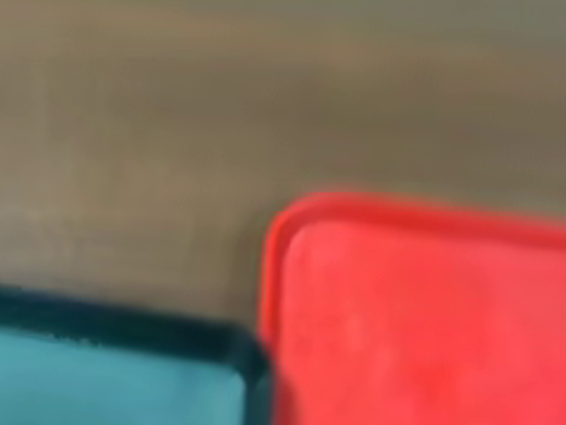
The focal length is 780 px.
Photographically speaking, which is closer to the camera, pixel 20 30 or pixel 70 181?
pixel 70 181

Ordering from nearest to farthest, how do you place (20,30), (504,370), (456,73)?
(504,370) < (20,30) < (456,73)

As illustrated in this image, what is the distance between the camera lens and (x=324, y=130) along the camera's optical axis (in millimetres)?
562

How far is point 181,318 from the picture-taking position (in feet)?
1.327

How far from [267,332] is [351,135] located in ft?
0.588

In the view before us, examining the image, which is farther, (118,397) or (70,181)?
(70,181)

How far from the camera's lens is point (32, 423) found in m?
0.397

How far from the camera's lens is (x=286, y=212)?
1.618 ft

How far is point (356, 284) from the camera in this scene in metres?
0.490

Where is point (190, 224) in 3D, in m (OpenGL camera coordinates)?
(-0.060, -0.007, -0.495)

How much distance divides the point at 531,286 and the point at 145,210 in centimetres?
24.8

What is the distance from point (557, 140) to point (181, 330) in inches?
13.30

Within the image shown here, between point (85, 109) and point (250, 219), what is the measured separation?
0.466 ft

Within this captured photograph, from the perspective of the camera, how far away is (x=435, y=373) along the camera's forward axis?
1.533 ft

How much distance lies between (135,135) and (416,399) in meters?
0.246

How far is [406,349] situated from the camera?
47.2 cm

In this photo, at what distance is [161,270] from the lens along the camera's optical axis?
18.53 inches

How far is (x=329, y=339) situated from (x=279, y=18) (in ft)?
0.835

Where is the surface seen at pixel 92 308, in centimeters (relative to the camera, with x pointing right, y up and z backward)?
(-10.0, -5.0, -40.1)

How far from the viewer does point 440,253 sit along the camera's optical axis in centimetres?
51.6

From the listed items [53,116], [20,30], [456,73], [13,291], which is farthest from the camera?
[456,73]

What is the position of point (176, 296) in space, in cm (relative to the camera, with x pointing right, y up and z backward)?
(-6.5, -5.0, -46.3)

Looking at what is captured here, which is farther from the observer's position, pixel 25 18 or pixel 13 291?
pixel 25 18
